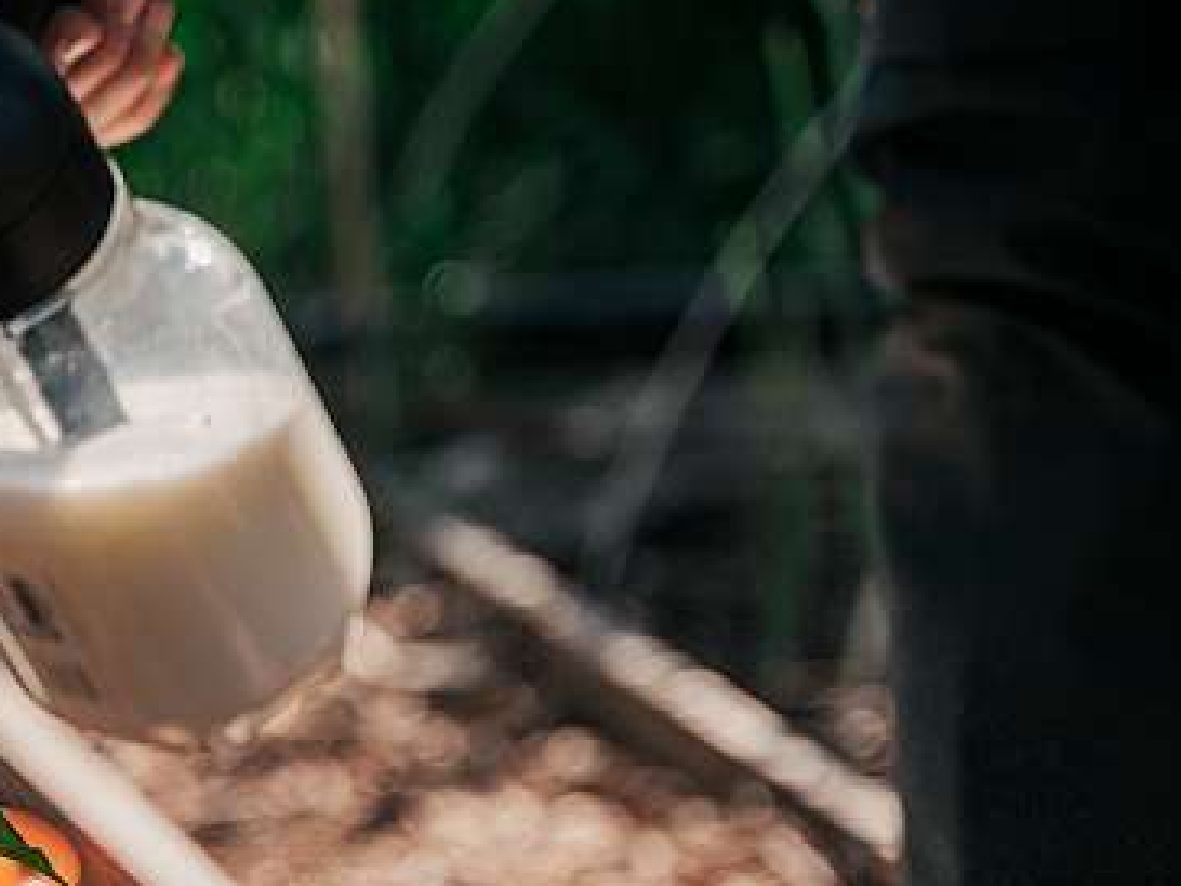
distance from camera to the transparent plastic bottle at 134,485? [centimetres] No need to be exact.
146

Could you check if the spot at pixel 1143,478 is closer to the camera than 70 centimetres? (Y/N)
N

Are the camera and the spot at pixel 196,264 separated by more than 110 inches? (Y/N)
N

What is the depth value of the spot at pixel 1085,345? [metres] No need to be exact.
1.53

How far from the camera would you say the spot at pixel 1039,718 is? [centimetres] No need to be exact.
154

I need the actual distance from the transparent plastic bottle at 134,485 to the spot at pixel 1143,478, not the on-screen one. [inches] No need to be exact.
15

